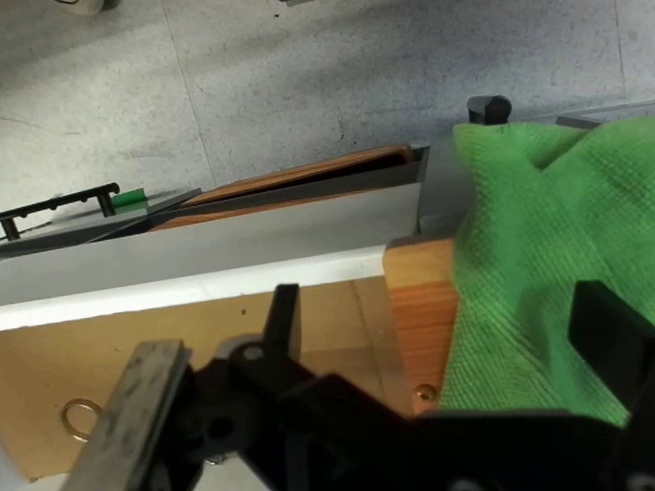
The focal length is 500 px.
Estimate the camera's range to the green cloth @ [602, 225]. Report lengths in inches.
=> about 6.1 in
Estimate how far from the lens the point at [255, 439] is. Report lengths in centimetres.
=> about 10.1 cm
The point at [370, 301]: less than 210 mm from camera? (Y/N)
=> N
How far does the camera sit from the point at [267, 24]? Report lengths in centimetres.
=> about 74.7 cm
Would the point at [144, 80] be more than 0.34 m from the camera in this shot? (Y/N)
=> Y
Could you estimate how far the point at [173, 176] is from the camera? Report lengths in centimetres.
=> about 87.2 cm
